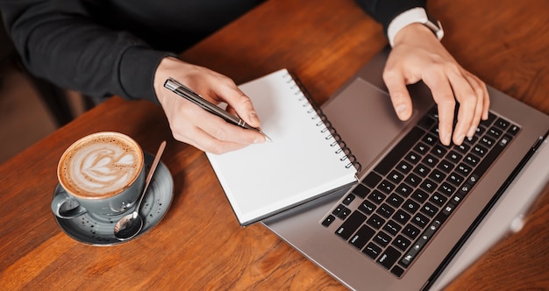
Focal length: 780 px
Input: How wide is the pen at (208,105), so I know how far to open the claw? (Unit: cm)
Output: 1.1 centimetres
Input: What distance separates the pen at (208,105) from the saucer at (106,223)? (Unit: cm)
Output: 19.0 centimetres
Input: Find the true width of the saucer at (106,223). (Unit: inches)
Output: 5.5 inches
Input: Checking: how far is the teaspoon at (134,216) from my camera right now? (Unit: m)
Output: 0.943 metres
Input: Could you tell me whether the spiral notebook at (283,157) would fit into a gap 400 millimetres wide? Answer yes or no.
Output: yes
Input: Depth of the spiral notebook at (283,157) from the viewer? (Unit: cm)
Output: 96.3 centimetres
